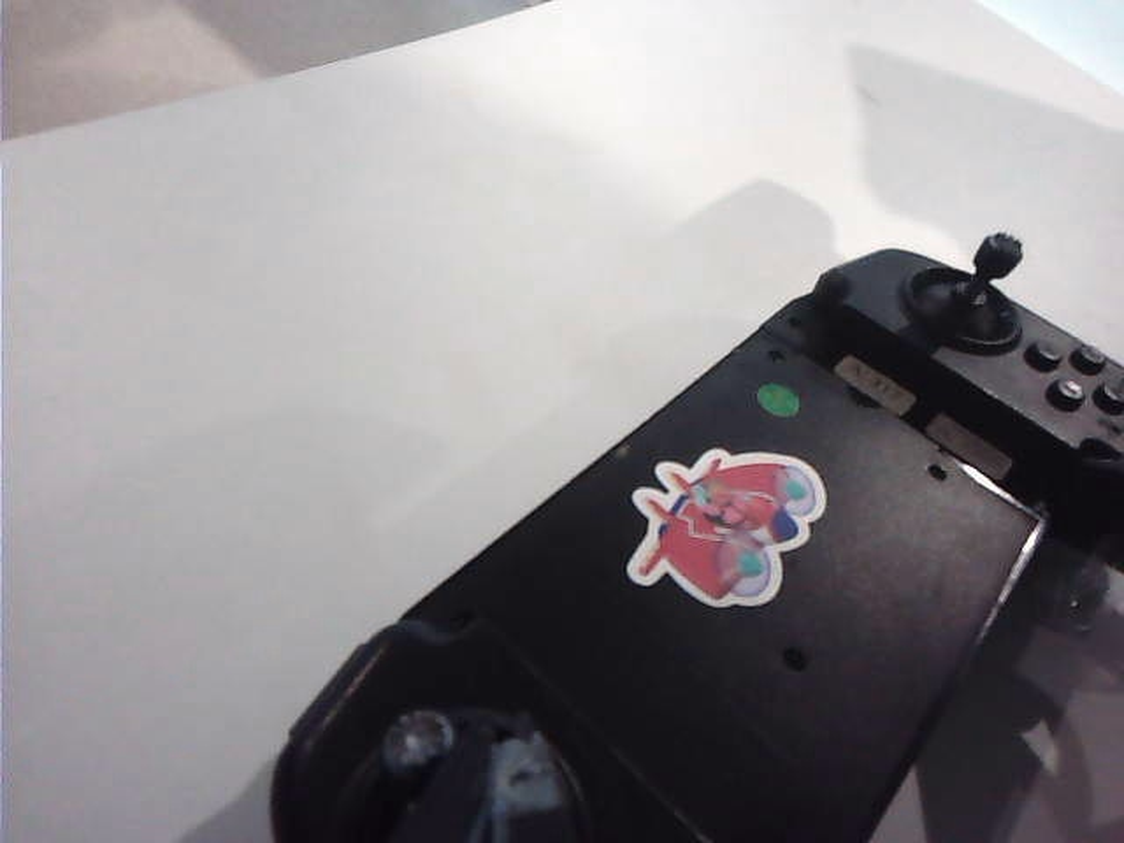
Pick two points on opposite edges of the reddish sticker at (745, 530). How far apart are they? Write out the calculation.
Physical size ≈ 3.5 cm
Edge pixels: (648, 523), (809, 535)
Size in pixels = √((809 − 648)² + (535 − 523)²) = 161 px
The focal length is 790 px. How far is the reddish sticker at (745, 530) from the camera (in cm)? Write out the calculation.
Depth = focal length × physical size ÷ size in pixels = 790 × 3.5 ÷ 161 = 17.2 cm
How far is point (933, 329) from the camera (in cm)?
19.9
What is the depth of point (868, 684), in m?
0.15
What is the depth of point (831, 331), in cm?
20.5
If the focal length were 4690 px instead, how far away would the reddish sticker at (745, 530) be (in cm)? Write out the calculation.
Depth = focal length × physical size ÷ size in pixels = 4690 × 3.5 ÷ 161 = 102.0 cm
